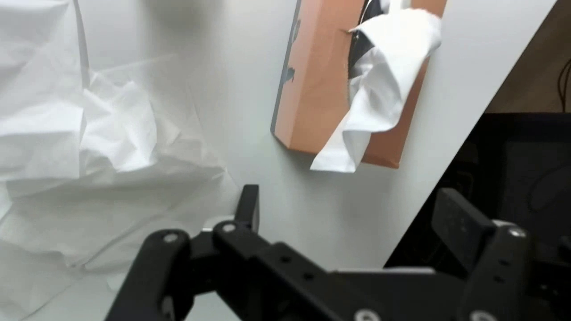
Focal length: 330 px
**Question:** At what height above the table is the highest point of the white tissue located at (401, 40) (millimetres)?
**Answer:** 252 mm

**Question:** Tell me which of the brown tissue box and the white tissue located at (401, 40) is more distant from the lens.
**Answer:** The brown tissue box

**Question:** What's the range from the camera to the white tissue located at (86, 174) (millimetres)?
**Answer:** 352 mm

